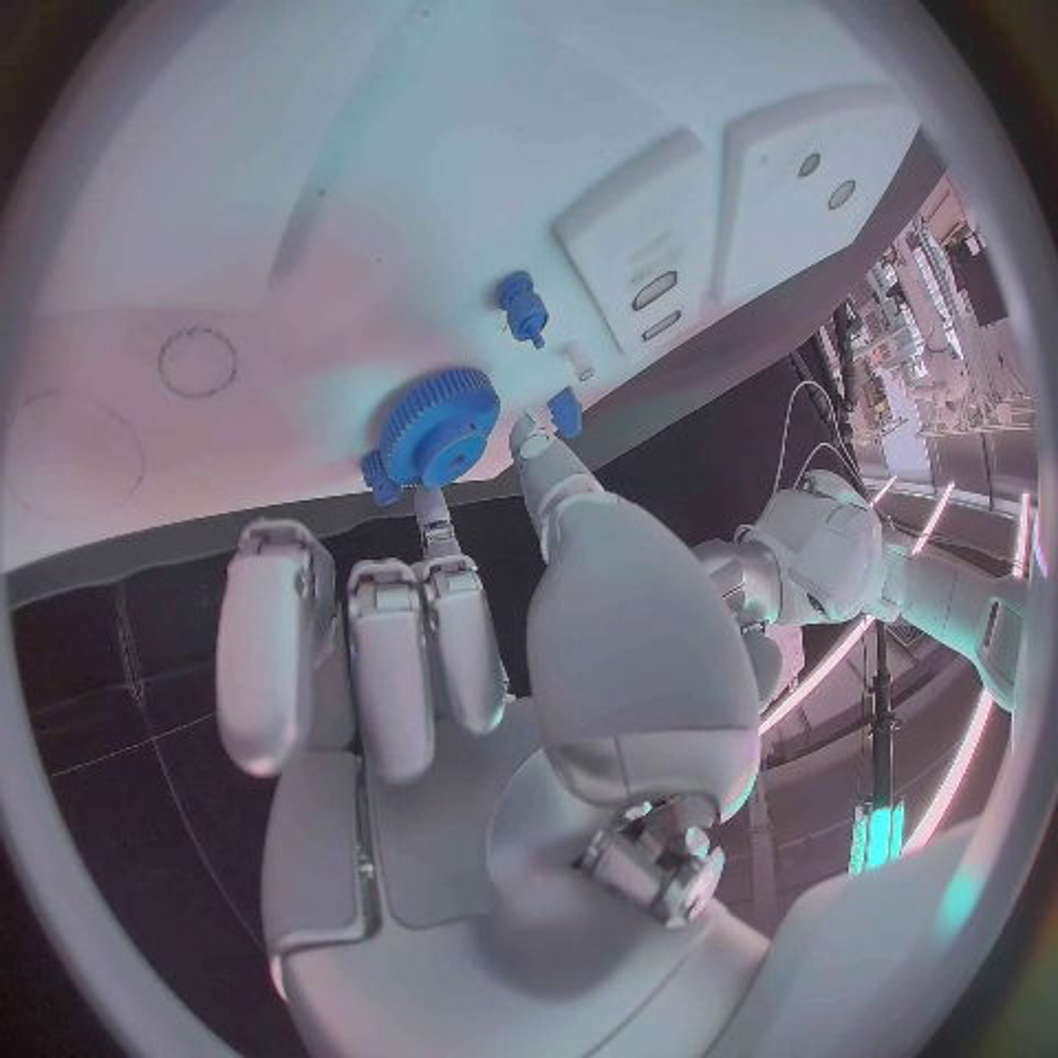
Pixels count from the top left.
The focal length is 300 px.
would the blue gear at (439, 430) be more than 3 centimetres across
True or false? True
Say the depth of the blue gear at (439, 430). Use a full sentence. From the lens, the blue gear at (439, 430) is about 12.4 centimetres away.
